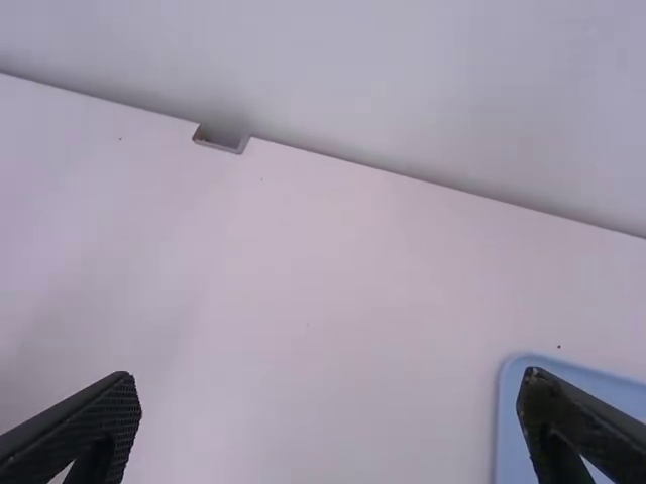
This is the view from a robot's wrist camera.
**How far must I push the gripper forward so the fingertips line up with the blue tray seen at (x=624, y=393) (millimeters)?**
205

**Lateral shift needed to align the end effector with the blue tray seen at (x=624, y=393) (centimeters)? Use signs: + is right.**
28.3

